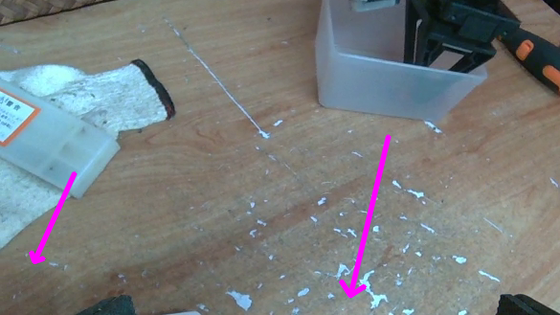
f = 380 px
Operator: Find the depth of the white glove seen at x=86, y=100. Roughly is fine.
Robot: 29 centimeters
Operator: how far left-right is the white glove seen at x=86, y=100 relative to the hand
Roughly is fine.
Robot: 18 centimeters to the left
